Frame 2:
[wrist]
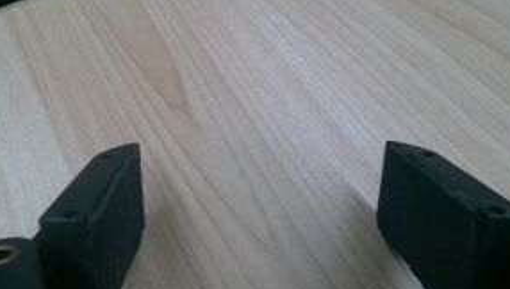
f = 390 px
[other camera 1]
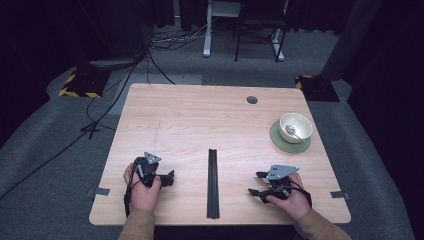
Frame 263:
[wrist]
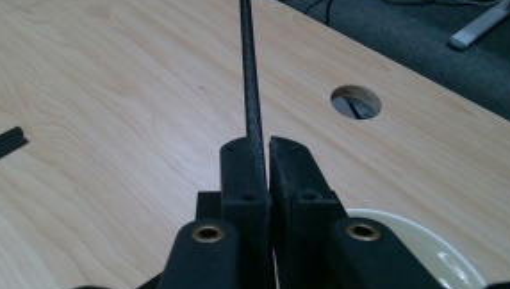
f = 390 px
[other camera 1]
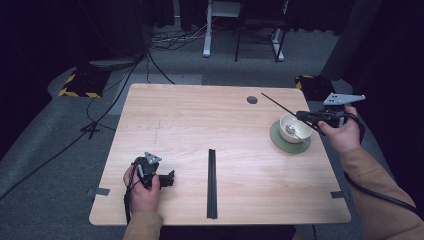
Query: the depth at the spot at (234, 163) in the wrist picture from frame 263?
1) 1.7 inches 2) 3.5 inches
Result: 2)
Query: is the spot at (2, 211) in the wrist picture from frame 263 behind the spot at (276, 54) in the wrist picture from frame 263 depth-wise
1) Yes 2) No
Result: 2)
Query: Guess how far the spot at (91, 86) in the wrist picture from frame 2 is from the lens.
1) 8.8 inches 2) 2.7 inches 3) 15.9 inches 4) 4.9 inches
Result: 4)
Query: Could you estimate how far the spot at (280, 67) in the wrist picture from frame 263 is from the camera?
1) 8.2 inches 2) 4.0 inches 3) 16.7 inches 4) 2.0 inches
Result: 3)
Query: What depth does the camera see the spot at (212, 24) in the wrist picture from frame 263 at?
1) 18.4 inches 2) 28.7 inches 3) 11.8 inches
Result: 1)
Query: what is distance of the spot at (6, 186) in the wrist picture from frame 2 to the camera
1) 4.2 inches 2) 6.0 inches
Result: 1)
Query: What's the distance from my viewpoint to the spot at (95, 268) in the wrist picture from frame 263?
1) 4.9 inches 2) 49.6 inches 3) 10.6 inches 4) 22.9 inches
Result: 3)
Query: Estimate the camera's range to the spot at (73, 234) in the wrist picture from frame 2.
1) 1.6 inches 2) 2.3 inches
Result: 2)
